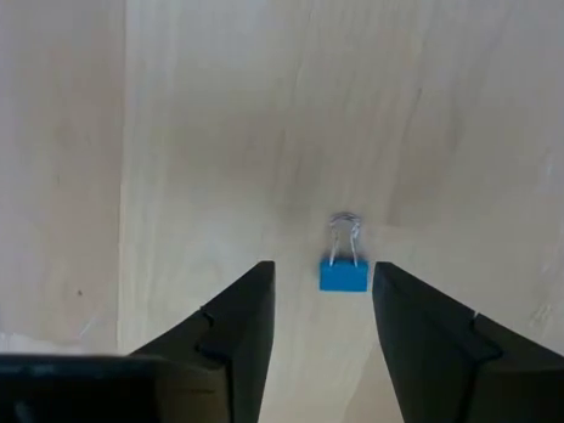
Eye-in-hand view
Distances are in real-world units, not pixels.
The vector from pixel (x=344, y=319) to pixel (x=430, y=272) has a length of 0.04 m.
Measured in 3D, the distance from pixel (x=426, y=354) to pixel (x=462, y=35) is 0.08 m.
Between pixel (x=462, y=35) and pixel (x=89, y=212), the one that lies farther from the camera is pixel (x=89, y=212).
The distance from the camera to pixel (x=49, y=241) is 0.14 m.
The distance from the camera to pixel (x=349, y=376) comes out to 0.16 m.
